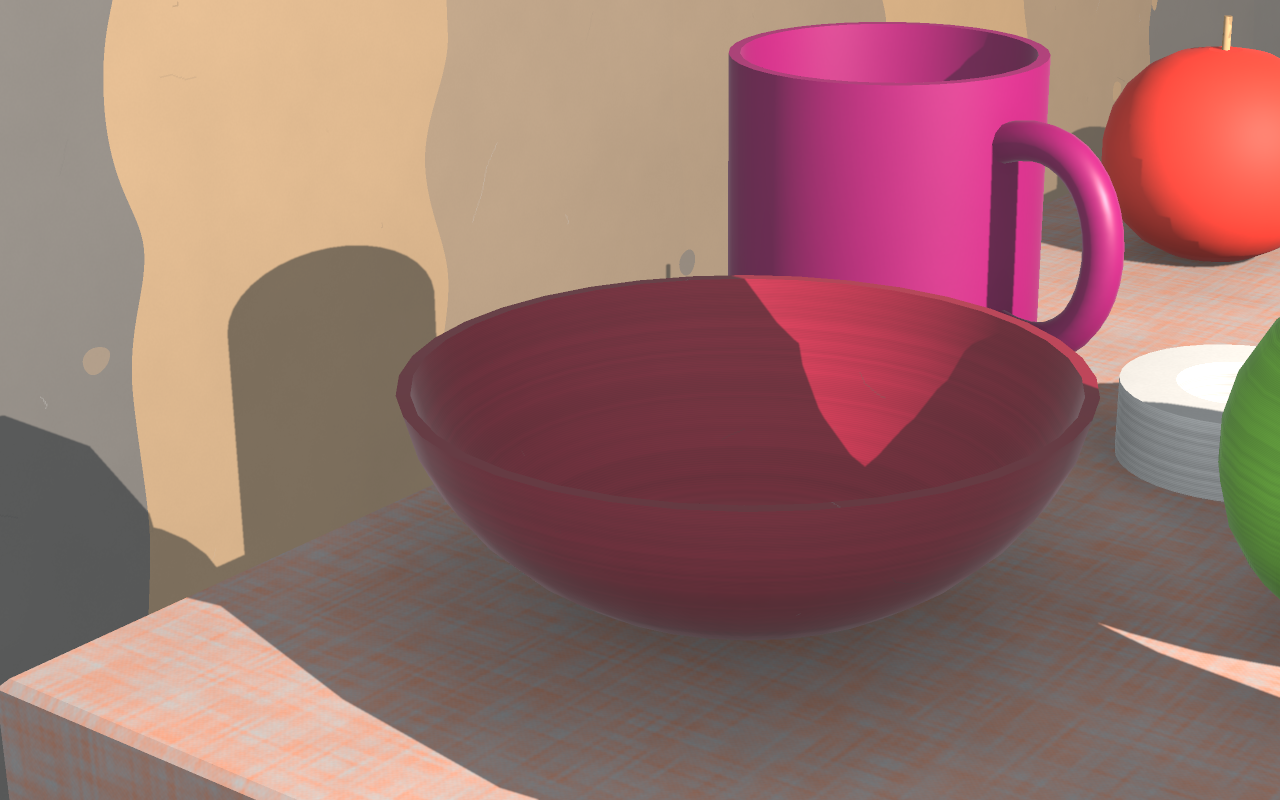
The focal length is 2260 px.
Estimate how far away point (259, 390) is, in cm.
81.6
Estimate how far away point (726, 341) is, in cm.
53.7
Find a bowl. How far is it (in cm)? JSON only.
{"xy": [747, 435], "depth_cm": 53.0}
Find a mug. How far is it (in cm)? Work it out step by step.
Location: (911, 167)
Endpoints: (728, 122), (1120, 209)
Size in the image = sqrt((1120 - 728)^2 + (209 - 122)^2) = 402 px
True size: about 10.4 cm
Depth = focal length * true size / size in the image = 2260 * 10.4 / 402 = 58.5 cm
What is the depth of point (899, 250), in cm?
55.8
